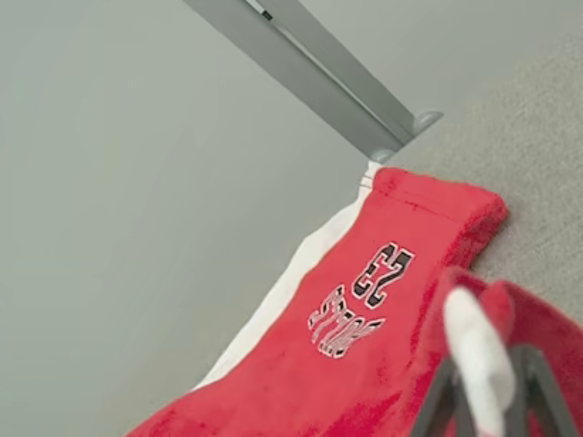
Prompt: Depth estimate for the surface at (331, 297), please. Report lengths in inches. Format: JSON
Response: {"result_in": 13.6}

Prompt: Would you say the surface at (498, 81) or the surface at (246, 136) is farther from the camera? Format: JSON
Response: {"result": "surface at (246, 136)"}

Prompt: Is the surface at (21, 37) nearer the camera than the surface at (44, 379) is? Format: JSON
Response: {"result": true}

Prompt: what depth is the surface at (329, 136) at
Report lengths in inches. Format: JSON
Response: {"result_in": 31.3}

